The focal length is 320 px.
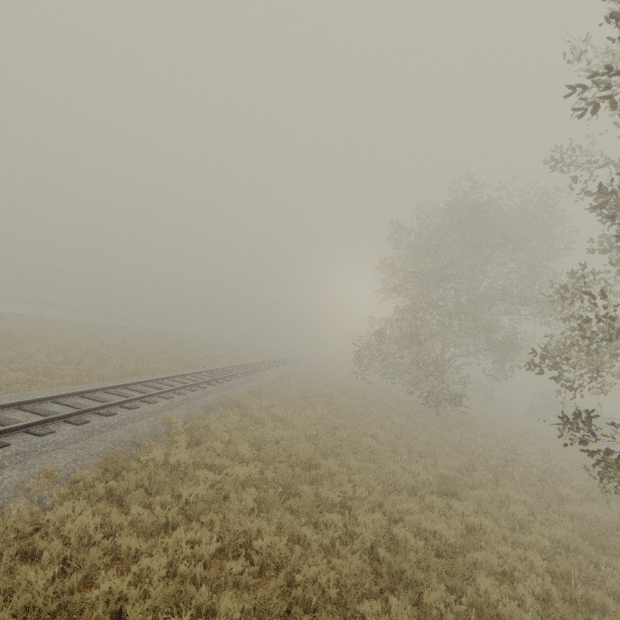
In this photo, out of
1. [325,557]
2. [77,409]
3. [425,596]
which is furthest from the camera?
[77,409]

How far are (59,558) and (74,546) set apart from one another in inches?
9.3

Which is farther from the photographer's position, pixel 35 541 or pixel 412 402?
pixel 412 402

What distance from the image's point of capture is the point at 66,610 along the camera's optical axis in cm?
411

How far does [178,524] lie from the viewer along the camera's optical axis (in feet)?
21.1

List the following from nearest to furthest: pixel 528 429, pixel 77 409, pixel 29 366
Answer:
pixel 77 409
pixel 29 366
pixel 528 429

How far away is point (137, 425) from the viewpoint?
10110mm

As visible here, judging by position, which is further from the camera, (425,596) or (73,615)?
(425,596)

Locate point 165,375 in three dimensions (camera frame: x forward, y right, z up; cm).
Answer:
(1780, -800, -365)

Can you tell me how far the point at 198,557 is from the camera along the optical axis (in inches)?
221

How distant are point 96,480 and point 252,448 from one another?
470 centimetres

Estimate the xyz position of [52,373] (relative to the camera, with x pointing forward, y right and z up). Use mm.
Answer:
(14262, -11429, -2828)

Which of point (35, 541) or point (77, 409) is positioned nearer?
point (35, 541)

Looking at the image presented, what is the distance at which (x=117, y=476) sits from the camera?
7.78m

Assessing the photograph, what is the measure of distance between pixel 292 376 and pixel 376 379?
16.2 m

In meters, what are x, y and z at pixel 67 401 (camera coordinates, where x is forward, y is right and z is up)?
(10.36, -7.82, -2.95)

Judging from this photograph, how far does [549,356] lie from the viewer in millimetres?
8647

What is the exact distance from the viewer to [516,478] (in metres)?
12.8

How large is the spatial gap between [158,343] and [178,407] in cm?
2313

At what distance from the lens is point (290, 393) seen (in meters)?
21.5
